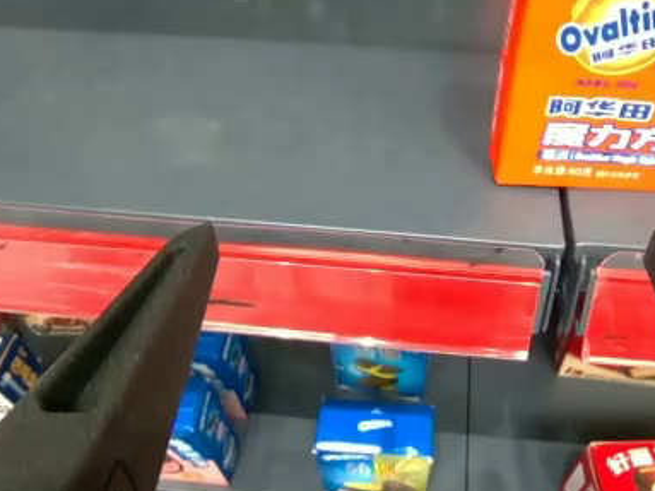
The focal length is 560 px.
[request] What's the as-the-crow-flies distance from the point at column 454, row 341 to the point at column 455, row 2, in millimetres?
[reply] 222 millimetres
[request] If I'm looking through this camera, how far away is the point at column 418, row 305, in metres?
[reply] 0.224 metres
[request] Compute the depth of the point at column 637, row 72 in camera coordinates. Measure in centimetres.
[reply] 18.7 centimetres
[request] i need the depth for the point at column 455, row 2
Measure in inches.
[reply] 13.5 inches
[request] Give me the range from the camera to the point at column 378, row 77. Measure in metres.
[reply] 0.294 metres
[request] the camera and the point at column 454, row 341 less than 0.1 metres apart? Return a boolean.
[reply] false
